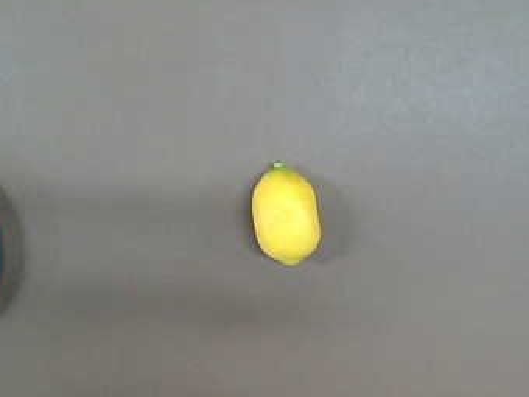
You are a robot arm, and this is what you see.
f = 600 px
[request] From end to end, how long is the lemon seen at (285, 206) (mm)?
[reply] It measures roughly 95mm.
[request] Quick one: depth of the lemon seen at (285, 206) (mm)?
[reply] The lemon seen at (285, 206) sits about 530mm away.
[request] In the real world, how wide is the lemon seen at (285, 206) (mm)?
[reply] About 55mm.
